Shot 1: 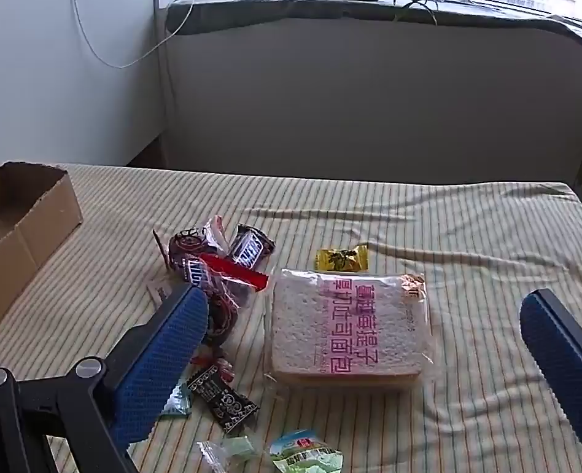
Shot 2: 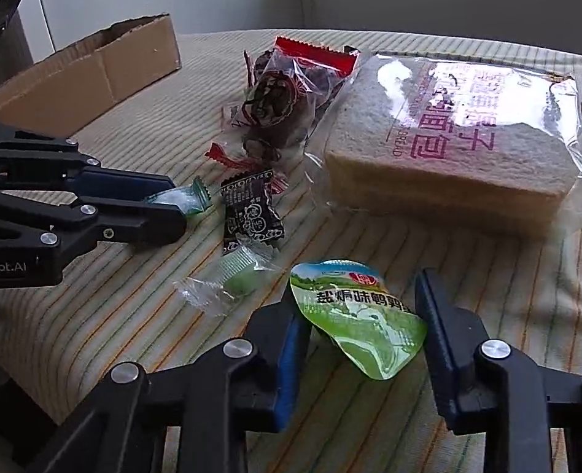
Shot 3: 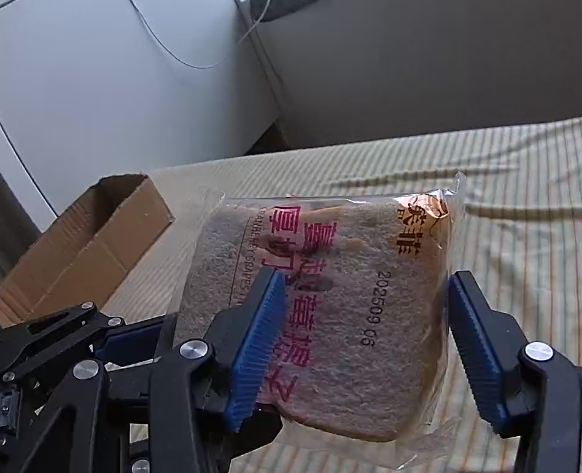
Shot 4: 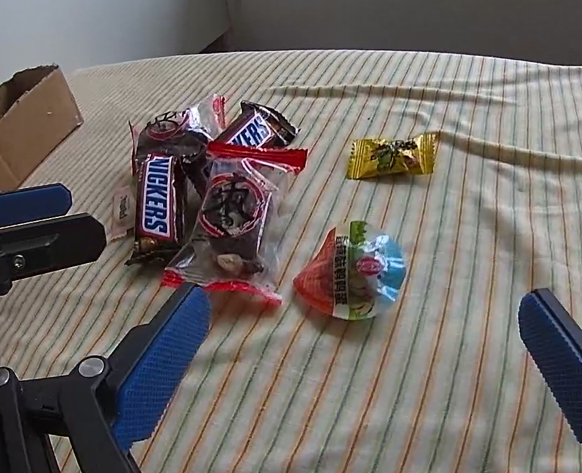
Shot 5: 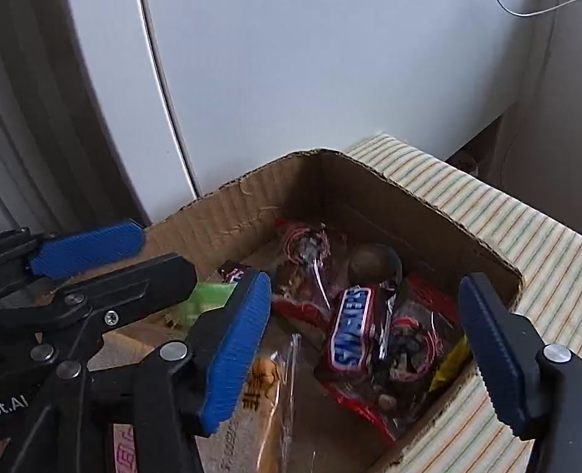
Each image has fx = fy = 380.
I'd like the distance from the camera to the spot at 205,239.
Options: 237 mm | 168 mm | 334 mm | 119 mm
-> 237 mm
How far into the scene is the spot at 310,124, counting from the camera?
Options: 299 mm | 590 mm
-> 299 mm
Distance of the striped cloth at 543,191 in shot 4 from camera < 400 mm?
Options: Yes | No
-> Yes
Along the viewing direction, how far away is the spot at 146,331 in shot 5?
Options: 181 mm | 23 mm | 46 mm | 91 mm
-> 181 mm
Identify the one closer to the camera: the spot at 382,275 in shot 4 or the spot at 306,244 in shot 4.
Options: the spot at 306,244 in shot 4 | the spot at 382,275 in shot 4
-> the spot at 382,275 in shot 4
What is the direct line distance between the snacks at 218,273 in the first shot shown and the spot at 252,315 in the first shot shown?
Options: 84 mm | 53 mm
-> 53 mm
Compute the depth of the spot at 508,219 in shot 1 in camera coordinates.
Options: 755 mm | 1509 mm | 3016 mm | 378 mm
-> 378 mm
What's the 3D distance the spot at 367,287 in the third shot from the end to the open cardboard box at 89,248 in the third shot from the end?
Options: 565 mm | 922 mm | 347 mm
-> 347 mm
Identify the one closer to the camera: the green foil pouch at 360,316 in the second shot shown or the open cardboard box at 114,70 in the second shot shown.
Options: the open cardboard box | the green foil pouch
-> the green foil pouch
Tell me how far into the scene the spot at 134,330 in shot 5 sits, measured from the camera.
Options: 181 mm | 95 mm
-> 181 mm
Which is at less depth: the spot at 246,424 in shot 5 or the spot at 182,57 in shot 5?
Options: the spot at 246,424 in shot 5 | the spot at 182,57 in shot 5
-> the spot at 246,424 in shot 5
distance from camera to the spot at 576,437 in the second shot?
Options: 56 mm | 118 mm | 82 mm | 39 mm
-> 56 mm
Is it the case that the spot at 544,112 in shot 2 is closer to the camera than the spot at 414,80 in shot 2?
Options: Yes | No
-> Yes
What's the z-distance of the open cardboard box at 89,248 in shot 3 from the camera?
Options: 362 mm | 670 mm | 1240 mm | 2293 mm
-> 362 mm
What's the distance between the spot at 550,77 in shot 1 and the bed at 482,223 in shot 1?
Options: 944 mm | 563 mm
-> 563 mm
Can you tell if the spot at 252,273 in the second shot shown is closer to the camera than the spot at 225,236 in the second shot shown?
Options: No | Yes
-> Yes
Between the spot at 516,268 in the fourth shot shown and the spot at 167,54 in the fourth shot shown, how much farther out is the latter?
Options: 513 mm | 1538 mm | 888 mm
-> 513 mm
